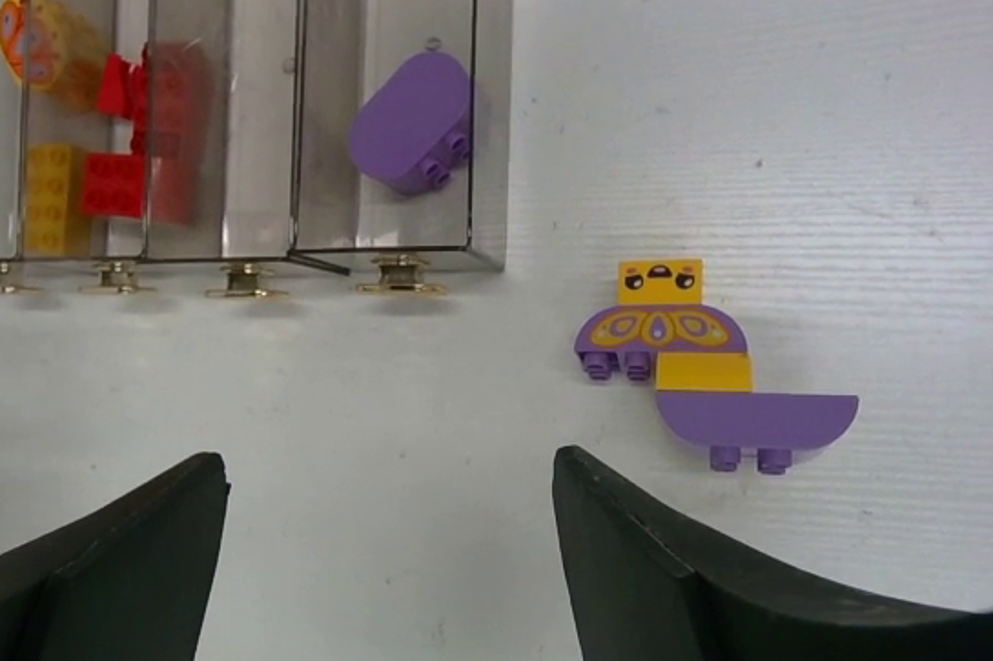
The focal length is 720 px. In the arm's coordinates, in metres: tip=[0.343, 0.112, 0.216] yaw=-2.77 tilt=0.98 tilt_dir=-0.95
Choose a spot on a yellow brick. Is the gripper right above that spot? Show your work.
Yellow brick: pixel (691, 370)
Where the gripper would land: (554, 434)
Error right in the picture ≈ 0.059 m
Error up in the picture ≈ 0.024 m
Picture right, in the arm's axes = (cos(yaw), sin(yaw)) = (cos(-2.77), sin(-2.77)) = (-0.932, -0.363)
Picture up, in the arm's axes = (-sin(yaw), cos(yaw)) = (0.363, -0.932)
Move = error right × picture right + error up × picture up = 0.059 × (-0.932, -0.363) + 0.024 × (0.363, -0.932) = (-0.046, -0.044) m
Target = tip + move = (0.343, 0.112) + (-0.046, -0.044) = (0.297, 0.068) m
Length of the move = √((-0.046)² + (-0.044)²) = 0.064 m
Lined up (within 0.02 m)? 0.064 ≥ 0.02, so no
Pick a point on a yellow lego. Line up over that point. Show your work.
Yellow lego: pixel (647, 283)
Where the gripper would land: (554, 434)
Error right in the picture ≈ 0.044 m
Error up in the picture ≈ 0.061 m
Picture right, in the arm's axes = (cos(yaw), sin(yaw)) = (cos(-2.77), sin(-2.77)) = (-0.932, -0.363)
Picture up, in the arm's axes = (-sin(yaw), cos(yaw)) = (0.363, -0.932)
Move = error right × picture right + error up × picture up = 0.044 × (-0.932, -0.363) + 0.061 × (0.363, -0.932) = (-0.019, -0.073) m
Target = tip + move = (0.343, 0.112) + (-0.019, -0.073) = (0.324, 0.039) m
Length of the move = √((-0.019)² + (-0.073)²) = 0.075 m
Lined up already (within 0.02 m)? 0.075 ≥ 0.02, so no
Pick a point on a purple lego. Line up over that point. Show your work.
Purple lego: pixel (412, 130)
Where the gripper would land: (554, 434)
Error right in the picture ≈ -0.052 m
Error up in the picture ≈ 0.135 m
Picture right, in the arm's axes = (cos(yaw), sin(yaw)) = (cos(-2.77), sin(-2.77)) = (-0.932, -0.363)
Picture up, in the arm's axes = (-sin(yaw), cos(yaw)) = (0.363, -0.932)
Move = error right × picture right + error up × picture up = -0.052 × (-0.932, -0.363) + 0.135 × (0.363, -0.932) = (0.097, -0.107) m
Target = tip + move = (0.343, 0.112) + (0.097, -0.107) = (0.440, 0.005) m
Length of the move = √(0.097² + (-0.107)²) = 0.144 m
Lined up already (within 0.02 m)? 0.144 ≥ 0.02, so no
